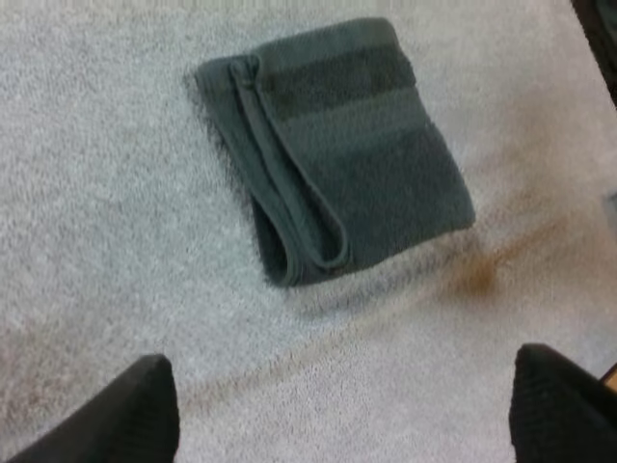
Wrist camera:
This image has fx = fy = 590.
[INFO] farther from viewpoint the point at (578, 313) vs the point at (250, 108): the point at (578, 313)
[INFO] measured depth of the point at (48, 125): 0.286m
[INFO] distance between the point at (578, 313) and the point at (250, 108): 0.312m
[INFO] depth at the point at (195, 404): 0.295m
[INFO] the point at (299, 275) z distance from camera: 0.333m
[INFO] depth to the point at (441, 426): 0.376m
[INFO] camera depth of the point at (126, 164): 0.302m
